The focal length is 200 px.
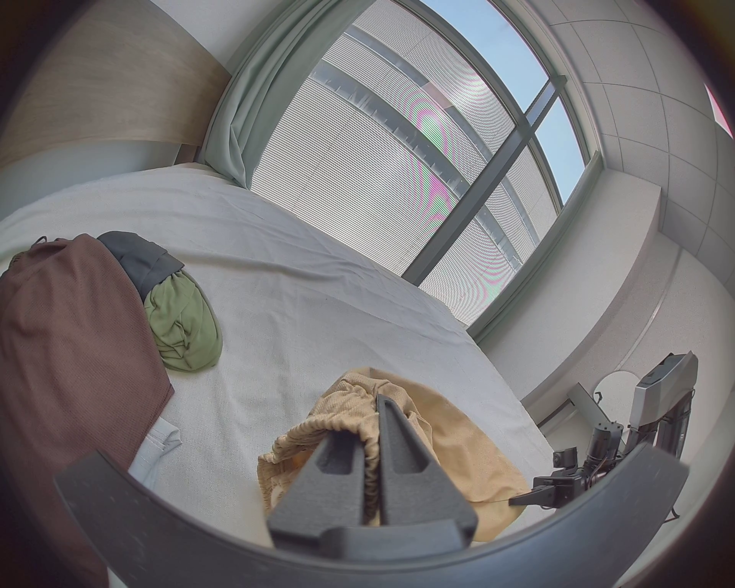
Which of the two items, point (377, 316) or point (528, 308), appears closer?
point (377, 316)

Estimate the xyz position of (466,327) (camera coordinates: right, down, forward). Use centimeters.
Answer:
(104.7, 34.5, 194.4)

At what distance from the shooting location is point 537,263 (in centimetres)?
154.0

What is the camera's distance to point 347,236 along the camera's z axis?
1.254m

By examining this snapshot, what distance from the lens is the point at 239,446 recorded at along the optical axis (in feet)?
0.504

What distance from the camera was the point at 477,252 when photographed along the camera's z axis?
1.493m

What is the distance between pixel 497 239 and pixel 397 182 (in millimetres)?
1005

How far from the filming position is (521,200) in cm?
133.3

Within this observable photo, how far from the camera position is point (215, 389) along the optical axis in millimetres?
184

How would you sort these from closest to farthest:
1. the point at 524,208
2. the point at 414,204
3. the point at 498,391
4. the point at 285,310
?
the point at 285,310 → the point at 498,391 → the point at 414,204 → the point at 524,208

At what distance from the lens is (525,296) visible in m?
1.651

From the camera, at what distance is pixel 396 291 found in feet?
3.311

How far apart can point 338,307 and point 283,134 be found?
98.2 centimetres

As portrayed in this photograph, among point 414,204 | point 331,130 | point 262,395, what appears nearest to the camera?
point 262,395

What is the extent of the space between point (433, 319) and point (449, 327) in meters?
0.178

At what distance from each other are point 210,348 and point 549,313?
2258mm

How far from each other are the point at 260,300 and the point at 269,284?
0.065m

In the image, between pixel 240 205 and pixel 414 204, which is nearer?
pixel 240 205

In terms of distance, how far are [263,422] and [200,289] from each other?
212 mm

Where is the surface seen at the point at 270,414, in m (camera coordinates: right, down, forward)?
(-0.119, 0.148, 0.207)

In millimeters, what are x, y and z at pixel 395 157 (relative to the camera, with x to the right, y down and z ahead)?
(171, -827, 1052)

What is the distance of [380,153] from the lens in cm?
101.5
